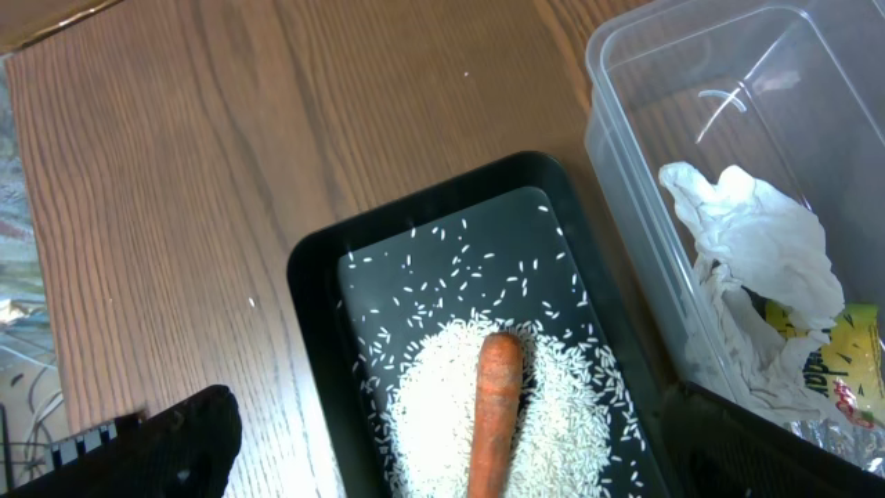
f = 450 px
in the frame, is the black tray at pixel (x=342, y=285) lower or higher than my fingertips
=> Higher
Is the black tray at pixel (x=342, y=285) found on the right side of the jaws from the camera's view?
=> No
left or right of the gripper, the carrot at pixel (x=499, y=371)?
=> Right
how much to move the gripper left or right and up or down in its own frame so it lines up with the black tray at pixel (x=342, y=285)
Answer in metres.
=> Left 0.073 metres / down 0.091 metres
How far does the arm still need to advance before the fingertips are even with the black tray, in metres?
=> 0.204 metres
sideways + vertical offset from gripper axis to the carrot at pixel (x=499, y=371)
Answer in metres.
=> Right 0.032 metres / down 0.110 metres
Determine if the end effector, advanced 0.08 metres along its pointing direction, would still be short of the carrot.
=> Yes
